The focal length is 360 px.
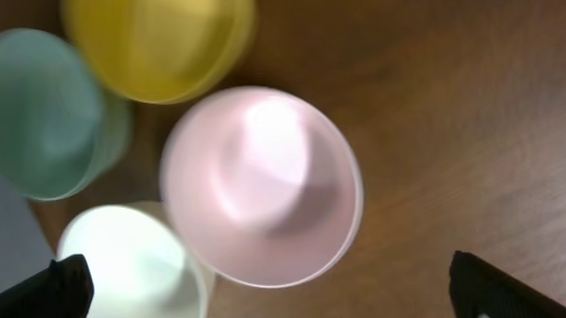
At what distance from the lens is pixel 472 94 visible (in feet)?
0.70

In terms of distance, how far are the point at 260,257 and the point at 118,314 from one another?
0.452 feet

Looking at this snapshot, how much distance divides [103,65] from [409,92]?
0.637 ft

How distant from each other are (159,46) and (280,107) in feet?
0.34

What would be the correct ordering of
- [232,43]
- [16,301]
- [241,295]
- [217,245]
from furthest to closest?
1. [241,295]
2. [217,245]
3. [232,43]
4. [16,301]

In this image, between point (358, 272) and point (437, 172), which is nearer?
point (437, 172)

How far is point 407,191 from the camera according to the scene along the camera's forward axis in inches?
9.14

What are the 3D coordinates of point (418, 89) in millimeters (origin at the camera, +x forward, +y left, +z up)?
(218, -82, 43)

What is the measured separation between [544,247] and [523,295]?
0.602 ft

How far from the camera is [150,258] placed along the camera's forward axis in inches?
11.44

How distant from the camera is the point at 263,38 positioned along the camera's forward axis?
0.769 ft

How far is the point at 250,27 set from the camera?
0.770 feet

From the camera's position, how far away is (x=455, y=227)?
230 millimetres

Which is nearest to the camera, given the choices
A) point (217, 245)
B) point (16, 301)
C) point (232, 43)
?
point (16, 301)

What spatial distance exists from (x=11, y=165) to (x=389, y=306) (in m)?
0.30

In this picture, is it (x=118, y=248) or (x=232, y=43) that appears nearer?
(x=232, y=43)

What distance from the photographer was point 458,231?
9.05 inches

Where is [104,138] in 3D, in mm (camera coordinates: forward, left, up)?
(246, 128, 15)

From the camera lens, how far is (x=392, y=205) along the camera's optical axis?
0.24 m

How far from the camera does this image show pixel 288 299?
26.9 centimetres

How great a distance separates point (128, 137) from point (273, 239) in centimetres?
13.9

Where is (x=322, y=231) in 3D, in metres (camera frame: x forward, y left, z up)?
(0.241, -0.026, -0.048)

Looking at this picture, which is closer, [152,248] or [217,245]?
[217,245]
